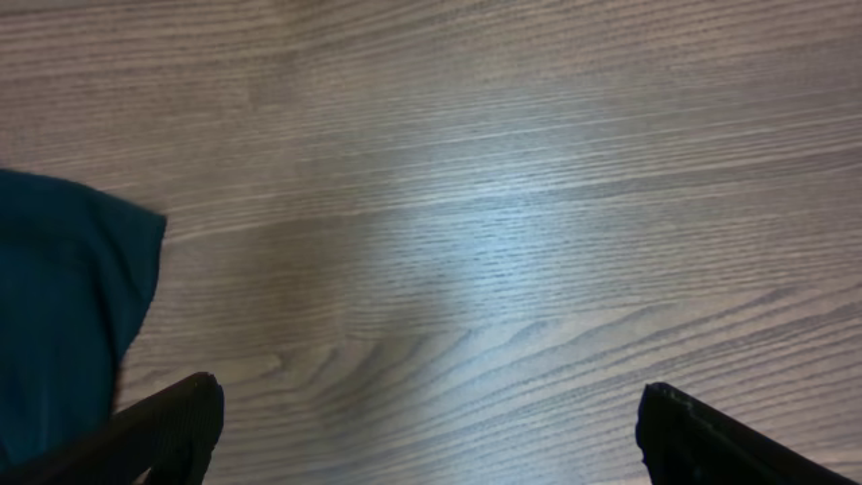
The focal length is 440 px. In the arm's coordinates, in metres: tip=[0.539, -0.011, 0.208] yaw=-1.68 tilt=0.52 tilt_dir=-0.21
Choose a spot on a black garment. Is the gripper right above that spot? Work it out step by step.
Black garment: at (78, 237)
Going straight down, the gripper lands at: (411, 311)
Gap right in the picture ≈ -0.219 m
Gap up in the picture ≈ 0.047 m
Picture right, in the arm's axes = (cos(yaw), sin(yaw)) = (cos(-1.68), sin(-1.68)) = (-0.109, -0.994)
Picture up, in the arm's axes = (-sin(yaw), cos(yaw)) = (0.994, -0.109)
Move = gap right · picture right + gap up · picture up = -0.219 · (-0.109, -0.994) + 0.047 · (0.994, -0.109) = (0.071, 0.213) m
Goal = tip + move = (0.539, -0.011) + (0.071, 0.213) = (0.610, 0.202) m
Distance to move = √(0.071² + 0.213²) = 0.225 m
Lined up (within 0.02 m)? 0.225 ≥ 0.02, so no
